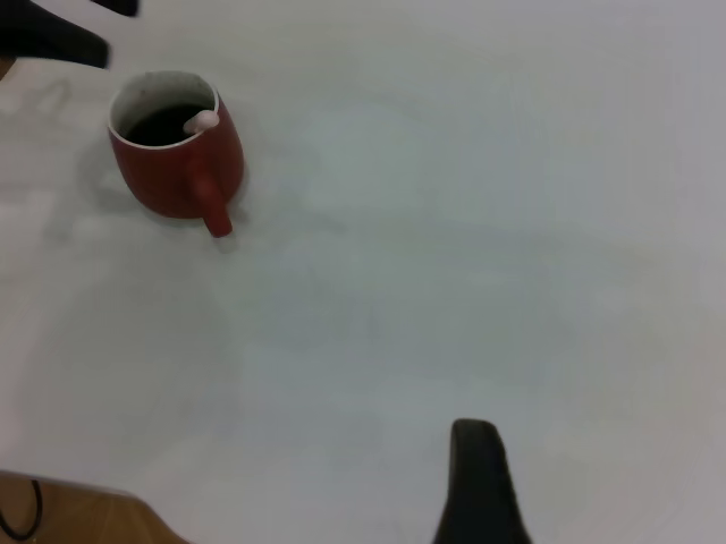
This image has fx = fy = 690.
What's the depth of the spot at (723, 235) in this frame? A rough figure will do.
56 cm
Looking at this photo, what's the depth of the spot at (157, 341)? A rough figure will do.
51 cm
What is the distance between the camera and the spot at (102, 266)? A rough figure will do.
54 cm
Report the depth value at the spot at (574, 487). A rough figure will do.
46 cm
